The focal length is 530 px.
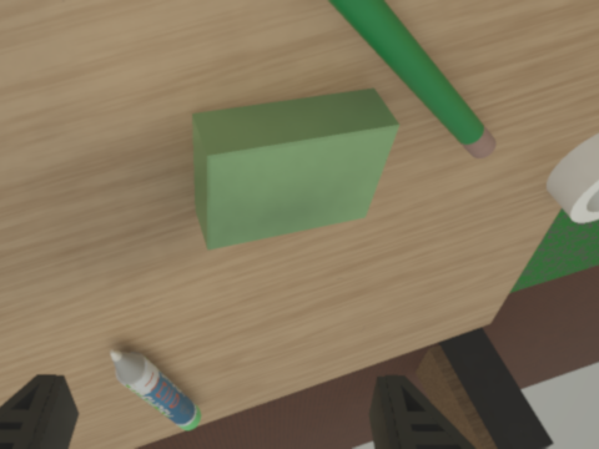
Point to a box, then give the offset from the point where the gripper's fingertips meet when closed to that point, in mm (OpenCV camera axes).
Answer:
[288, 165], offset (14, -57, 41)

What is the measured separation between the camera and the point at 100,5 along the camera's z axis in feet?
0.401

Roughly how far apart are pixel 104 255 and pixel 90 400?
5.33 inches

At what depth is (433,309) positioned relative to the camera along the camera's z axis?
0.357 metres

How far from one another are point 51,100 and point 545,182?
231mm

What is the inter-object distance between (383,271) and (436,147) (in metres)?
0.091

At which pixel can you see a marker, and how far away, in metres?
(155, 388), 0.267 metres

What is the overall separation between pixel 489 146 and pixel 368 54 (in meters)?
0.072

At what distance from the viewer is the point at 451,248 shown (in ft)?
0.960

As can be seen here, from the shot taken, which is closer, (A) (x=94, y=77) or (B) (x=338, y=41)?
(A) (x=94, y=77)

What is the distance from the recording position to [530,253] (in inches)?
13.27

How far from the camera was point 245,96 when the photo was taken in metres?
0.160

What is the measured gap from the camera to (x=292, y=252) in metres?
0.239

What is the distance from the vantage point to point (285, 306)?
278 mm

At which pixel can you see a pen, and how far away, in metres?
(417, 71), 0.162 metres

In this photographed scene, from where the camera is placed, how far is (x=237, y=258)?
0.746ft

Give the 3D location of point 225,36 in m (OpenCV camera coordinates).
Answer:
(-0.020, -0.051, 0.141)

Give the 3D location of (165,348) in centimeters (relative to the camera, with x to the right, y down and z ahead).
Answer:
(-7.0, 6.5, 26.9)
